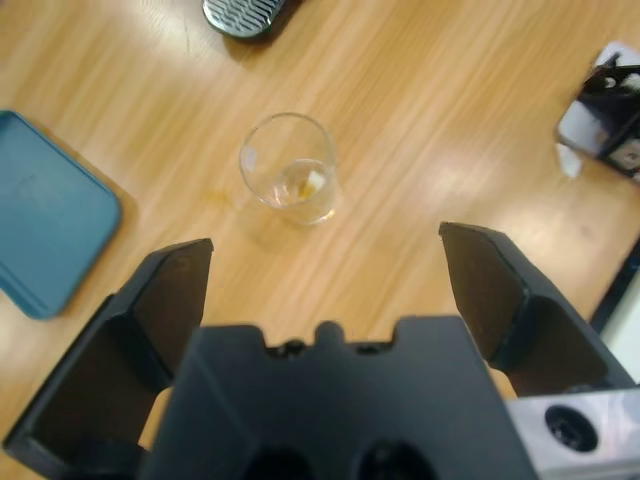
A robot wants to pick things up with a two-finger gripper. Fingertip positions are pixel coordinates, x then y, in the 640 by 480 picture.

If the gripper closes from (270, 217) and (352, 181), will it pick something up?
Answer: Yes

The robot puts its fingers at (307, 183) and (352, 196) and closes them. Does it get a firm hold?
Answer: Yes

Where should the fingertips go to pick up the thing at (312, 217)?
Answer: [[312, 185], [343, 204]]

